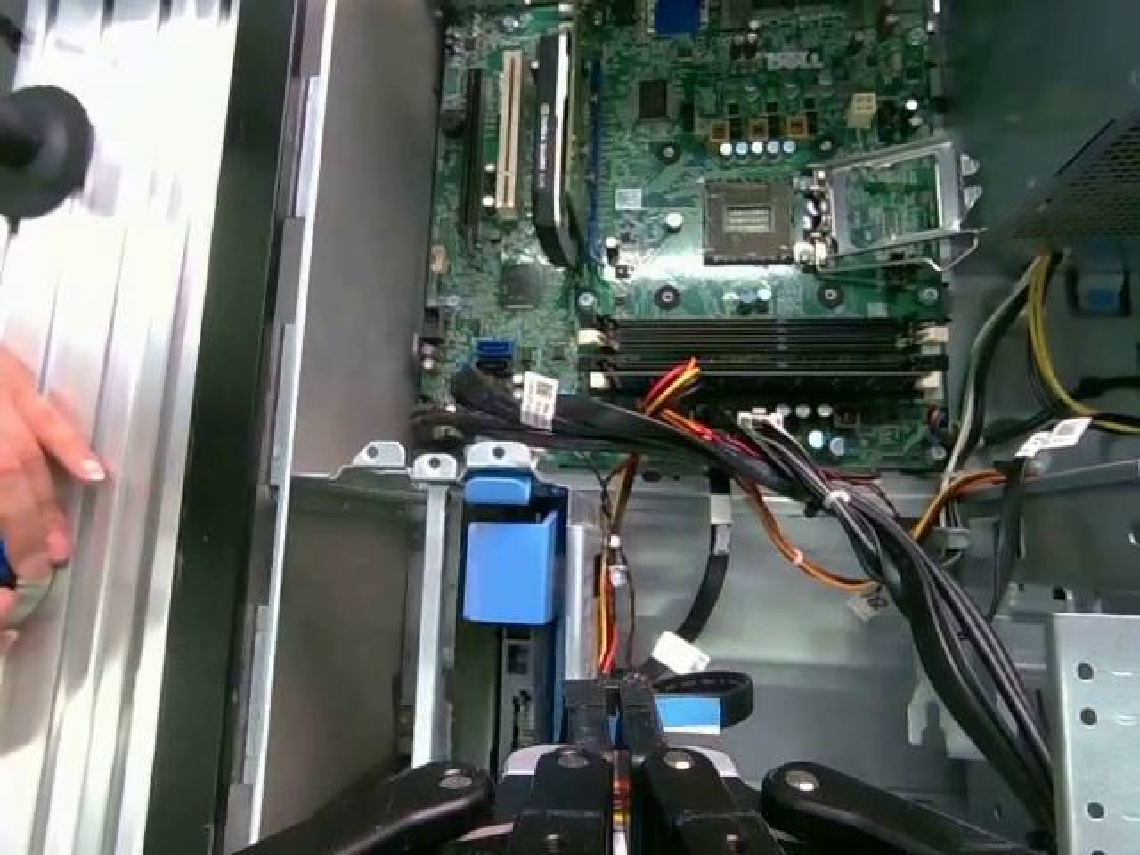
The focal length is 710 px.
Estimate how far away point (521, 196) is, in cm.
34.8
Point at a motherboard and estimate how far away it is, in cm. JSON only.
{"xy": [679, 179], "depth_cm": 34.2}
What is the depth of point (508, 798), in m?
0.108
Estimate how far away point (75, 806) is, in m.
0.358
